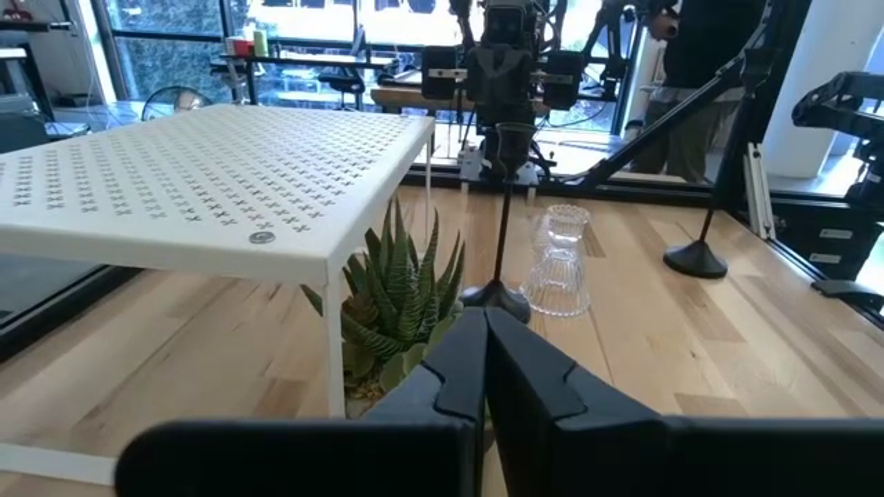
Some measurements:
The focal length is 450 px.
1. what is distance of the plant near 401,304 to the camera
(A) 10.0in
(B) 6.4in
(C) 4.1in
(A) 10.0in
2. Compute the lateral displacement of the plant near 401,304 from the center of the fingertips.
(A) 1.4in to the right
(B) 1.4in to the left
(B) 1.4in to the left
